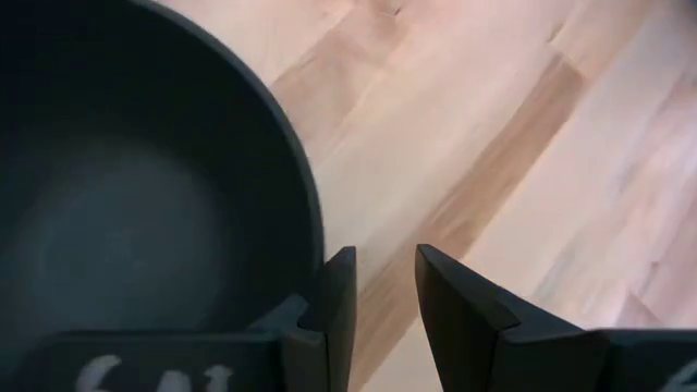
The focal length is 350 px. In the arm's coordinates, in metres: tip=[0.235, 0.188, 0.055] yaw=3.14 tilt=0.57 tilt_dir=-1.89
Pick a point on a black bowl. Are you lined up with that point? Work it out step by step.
Black bowl: pixel (143, 196)
Where the gripper would land: (347, 263)
Error right in the image ≈ -0.093 m
Error up in the image ≈ 0.029 m
Image right, in the arm's axes = (cos(yaw), sin(yaw)) = (cos(3.14), sin(3.14)) = (-1.000, 0.002)
Image up, in the arm's axes = (-sin(yaw), cos(yaw)) = (-0.002, -1.000)
Move = error right × image right + error up × image up = -0.093 × (-1.000, 0.002) + 0.029 × (-0.002, -1.000) = (0.093, -0.029) m
Goal = tip + move = (0.235, 0.188) + (0.093, -0.029) = (0.328, 0.159) m
Distance to move = √(0.093² + (-0.029)²) = 0.097 m
Lined up (within 0.02 m)? 0.097 ≥ 0.02, so no
